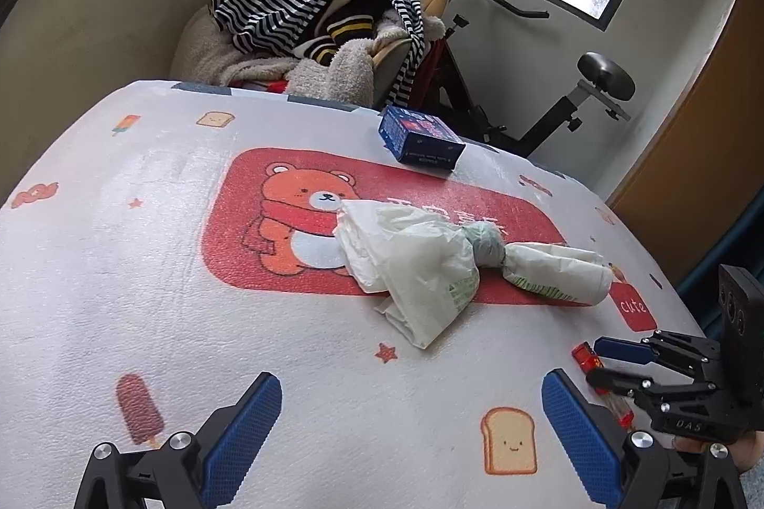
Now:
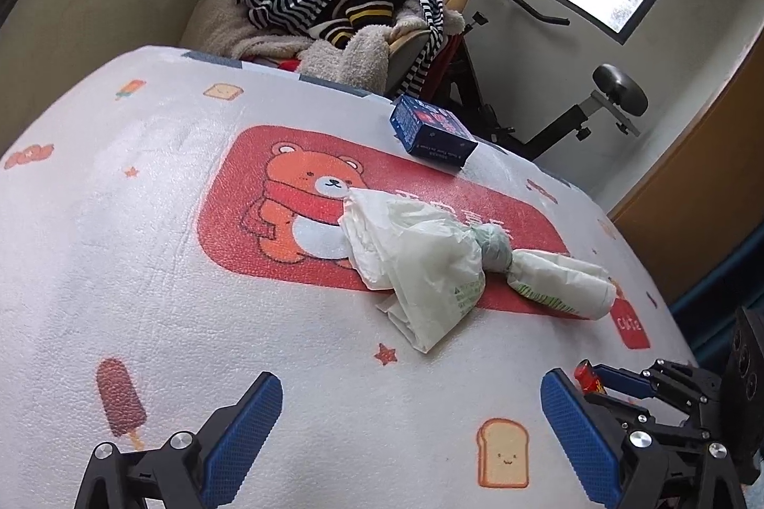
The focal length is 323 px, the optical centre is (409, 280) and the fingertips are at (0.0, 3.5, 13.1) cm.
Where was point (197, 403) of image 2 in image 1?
[211, 408]
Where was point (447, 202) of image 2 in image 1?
[439, 205]
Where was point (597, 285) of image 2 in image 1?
[592, 270]
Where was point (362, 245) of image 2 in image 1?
[355, 252]
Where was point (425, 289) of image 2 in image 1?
[419, 288]
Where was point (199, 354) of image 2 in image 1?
[210, 364]
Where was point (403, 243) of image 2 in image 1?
[393, 247]
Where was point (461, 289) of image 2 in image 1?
[455, 286]
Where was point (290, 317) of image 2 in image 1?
[294, 324]
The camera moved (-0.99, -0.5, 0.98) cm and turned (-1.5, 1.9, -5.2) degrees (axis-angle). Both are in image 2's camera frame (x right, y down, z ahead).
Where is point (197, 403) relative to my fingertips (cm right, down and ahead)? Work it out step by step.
Match in image 1: (211, 408)
Lens distortion: too large to triangulate
Depth by eye ~ 11.1 cm
Right of the camera ~ -9.2 cm
Down from the camera ~ 5.4 cm
From the fingertips = (right, down, depth) - fingertips = (-9.2, 5.4, 11.1) - (0.0, 3.5, 13.1) = (-9.2, 1.9, -2.0) cm
Between the fingers? no
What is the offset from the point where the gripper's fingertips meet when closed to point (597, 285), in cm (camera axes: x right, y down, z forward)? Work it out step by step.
Match in image 1: (592, 270)
Lens distortion: too large to triangulate
Depth by eye ~ 23.6 cm
Right of the camera ~ 15.7 cm
Down from the camera ~ 0.4 cm
From the fingertips = (right, down, depth) - fingertips = (15.7, 0.4, 23.6) - (0.0, 3.5, 13.1) = (15.7, -3.1, 10.5) cm
Between the fingers? no
